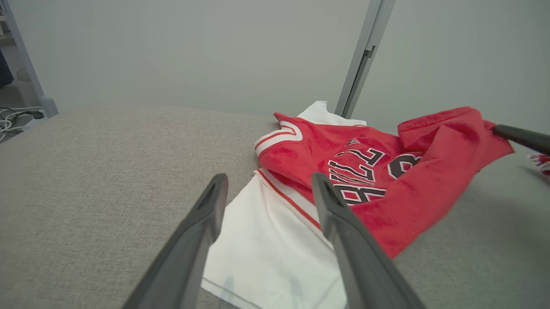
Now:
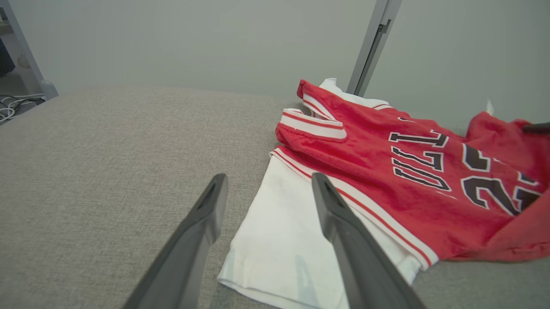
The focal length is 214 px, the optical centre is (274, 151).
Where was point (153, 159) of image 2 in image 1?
[151, 177]
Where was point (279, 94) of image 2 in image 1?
[271, 112]
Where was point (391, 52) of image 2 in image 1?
[376, 75]
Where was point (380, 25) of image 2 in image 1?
[366, 50]
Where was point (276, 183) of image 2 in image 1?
[263, 199]
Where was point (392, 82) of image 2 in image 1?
[379, 103]
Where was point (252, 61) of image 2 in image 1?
[247, 82]
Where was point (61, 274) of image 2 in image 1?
[66, 281]
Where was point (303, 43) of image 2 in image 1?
[294, 66]
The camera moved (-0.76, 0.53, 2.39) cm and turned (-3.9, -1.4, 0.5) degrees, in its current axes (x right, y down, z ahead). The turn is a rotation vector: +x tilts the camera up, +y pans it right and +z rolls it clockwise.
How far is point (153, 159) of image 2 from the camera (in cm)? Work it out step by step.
Match in image 1: (151, 177)
Lens distortion: small
Corrected for the turn = (151, 177) rotated by (3.9, 1.4, -0.5) degrees = (159, 163)
Shift in x = 159 - 153 = 6 px, too small to triangulate
Estimated depth ~ 20.6 cm
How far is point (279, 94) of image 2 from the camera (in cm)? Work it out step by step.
Match in image 1: (271, 112)
Lens distortion: small
Corrected for the turn = (271, 112) rotated by (3.9, 1.4, -0.5) degrees = (276, 97)
Shift in x = 276 - 279 = -3 px, too small to triangulate
Estimated depth ~ 68.2 cm
